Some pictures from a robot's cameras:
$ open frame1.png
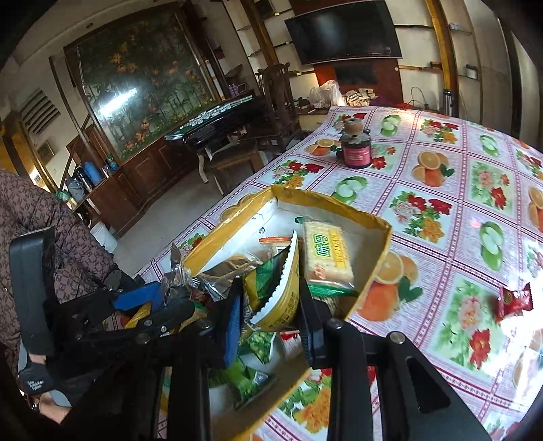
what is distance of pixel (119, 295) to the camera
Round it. Looks like 16 centimetres.
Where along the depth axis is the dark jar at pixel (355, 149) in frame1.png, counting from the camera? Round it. Approximately 32 centimetres.
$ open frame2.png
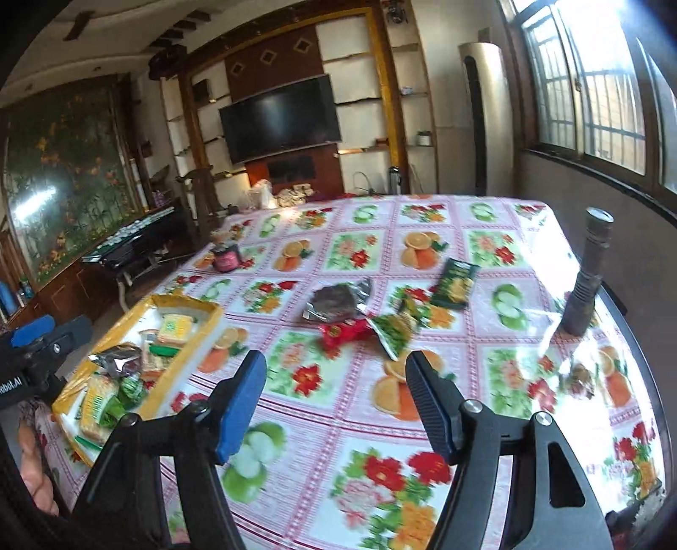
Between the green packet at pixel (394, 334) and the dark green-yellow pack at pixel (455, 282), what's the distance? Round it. About 13 centimetres apart.
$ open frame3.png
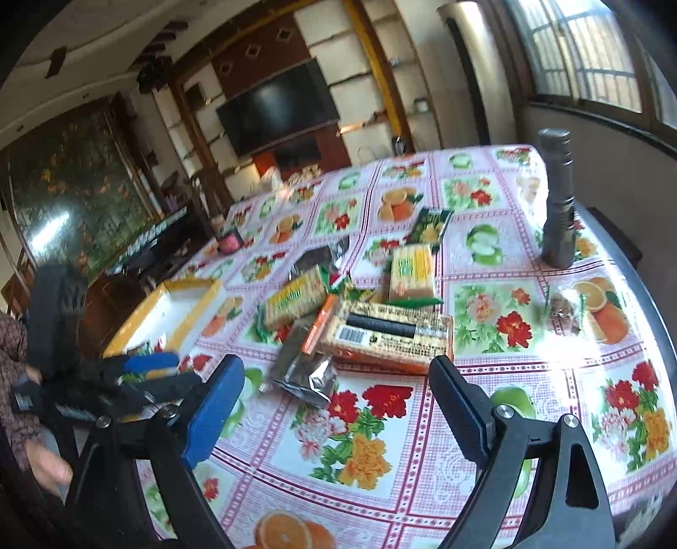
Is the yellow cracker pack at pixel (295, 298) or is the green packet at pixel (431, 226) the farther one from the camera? The green packet.
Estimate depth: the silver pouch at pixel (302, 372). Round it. The silver pouch at pixel (302, 372) sits about 21 centimetres away.
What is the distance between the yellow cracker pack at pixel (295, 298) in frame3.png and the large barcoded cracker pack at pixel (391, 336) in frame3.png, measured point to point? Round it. 13 centimetres or so.
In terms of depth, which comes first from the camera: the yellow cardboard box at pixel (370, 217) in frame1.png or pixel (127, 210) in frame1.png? The yellow cardboard box at pixel (370, 217) in frame1.png is closer to the camera.
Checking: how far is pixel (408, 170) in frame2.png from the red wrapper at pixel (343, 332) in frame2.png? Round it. It's about 217 centimetres.
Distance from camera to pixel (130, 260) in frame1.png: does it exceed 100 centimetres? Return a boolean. True
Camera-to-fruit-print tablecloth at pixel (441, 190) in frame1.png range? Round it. It's 24 centimetres away.
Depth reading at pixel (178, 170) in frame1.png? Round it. It's roughly 267 centimetres from the lens.
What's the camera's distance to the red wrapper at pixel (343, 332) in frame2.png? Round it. It's 29 centimetres away.
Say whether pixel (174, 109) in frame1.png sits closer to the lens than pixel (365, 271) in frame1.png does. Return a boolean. False
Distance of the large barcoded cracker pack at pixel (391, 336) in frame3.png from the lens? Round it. The camera is 20 centimetres from the large barcoded cracker pack at pixel (391, 336) in frame3.png.
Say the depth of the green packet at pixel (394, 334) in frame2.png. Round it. It's 27 centimetres away.
